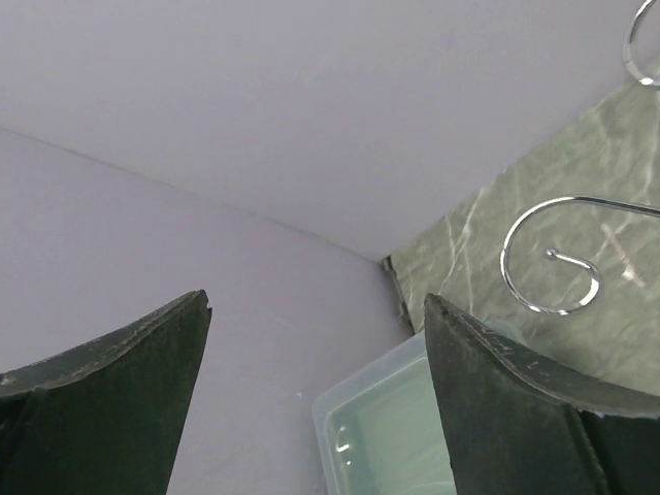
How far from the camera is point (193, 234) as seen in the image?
0.511 m

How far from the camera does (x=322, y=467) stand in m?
0.450

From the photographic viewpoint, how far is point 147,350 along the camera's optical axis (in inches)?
4.01

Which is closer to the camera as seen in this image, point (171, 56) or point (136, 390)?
point (136, 390)

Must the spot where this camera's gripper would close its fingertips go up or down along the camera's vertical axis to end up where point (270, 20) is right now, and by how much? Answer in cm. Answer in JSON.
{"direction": "up", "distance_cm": 22.3}

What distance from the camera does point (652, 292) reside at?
0.447 m

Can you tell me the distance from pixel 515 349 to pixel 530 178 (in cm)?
54.1

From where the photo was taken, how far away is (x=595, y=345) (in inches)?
18.56

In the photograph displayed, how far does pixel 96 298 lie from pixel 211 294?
0.121m

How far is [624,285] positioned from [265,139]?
0.421 m

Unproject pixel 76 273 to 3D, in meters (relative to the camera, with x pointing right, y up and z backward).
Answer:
(-0.223, -0.023, -0.390)

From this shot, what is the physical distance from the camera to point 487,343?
0.097m

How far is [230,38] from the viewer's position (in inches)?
16.05

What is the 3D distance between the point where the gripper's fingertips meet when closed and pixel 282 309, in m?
0.401

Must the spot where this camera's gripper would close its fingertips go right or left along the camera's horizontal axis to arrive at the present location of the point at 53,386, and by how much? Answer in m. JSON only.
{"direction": "left", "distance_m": 0.039}

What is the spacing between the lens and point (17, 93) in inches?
16.00

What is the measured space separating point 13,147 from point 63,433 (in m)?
0.446

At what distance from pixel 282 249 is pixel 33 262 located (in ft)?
0.984

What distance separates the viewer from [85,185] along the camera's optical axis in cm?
44.8

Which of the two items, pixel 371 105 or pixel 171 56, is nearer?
pixel 171 56

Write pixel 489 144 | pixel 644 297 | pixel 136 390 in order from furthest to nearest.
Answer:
pixel 489 144 → pixel 644 297 → pixel 136 390

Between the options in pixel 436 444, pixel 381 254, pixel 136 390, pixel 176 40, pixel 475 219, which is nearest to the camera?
pixel 136 390

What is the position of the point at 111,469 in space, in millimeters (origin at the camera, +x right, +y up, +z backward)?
(-43, -43, -86)

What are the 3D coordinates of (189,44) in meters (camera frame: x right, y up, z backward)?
(-0.128, 0.185, -0.405)

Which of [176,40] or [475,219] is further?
[475,219]

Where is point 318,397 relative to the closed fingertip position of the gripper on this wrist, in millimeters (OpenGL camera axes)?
(-7, -138, -312)

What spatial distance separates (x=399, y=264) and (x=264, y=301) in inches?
10.34
